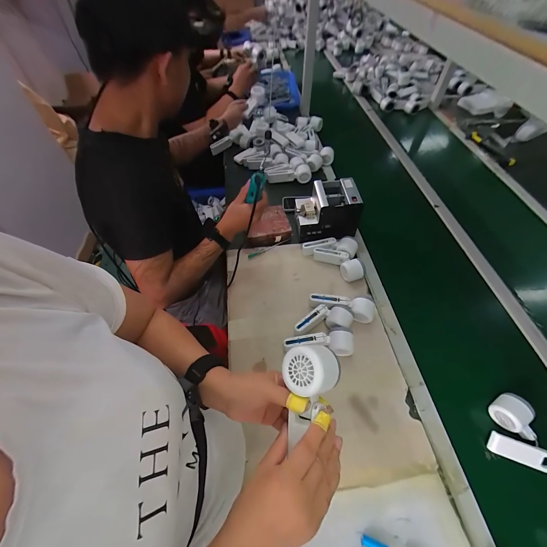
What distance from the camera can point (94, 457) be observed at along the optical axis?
19.4cm

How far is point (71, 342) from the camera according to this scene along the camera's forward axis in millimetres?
216

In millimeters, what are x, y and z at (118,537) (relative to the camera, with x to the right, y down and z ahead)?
(-111, 189, 188)

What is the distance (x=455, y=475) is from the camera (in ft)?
1.633

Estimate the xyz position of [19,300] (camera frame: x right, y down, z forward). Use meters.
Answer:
(-0.190, 0.020, 0.197)

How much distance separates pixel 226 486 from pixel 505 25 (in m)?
0.747

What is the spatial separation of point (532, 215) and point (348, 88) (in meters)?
1.020

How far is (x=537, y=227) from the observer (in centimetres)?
94.7

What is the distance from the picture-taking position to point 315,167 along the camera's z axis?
3.367ft

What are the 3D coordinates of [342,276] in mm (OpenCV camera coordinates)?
(196, 8, 746)

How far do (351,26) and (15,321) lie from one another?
2.074 meters

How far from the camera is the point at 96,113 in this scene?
497mm

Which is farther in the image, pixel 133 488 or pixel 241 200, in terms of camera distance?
pixel 241 200

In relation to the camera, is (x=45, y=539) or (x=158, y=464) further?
(x=158, y=464)

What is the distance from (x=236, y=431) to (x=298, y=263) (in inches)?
19.02

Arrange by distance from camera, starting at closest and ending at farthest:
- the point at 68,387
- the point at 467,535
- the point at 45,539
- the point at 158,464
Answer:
the point at 45,539 < the point at 68,387 < the point at 158,464 < the point at 467,535

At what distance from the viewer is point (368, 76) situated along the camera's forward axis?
4.416 feet

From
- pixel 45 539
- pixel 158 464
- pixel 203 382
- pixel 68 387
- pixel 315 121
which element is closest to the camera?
pixel 45 539

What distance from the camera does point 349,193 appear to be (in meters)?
0.760

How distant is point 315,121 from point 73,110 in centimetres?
148.1

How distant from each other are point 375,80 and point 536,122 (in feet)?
2.387

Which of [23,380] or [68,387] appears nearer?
[23,380]

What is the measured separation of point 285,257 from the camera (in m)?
0.807
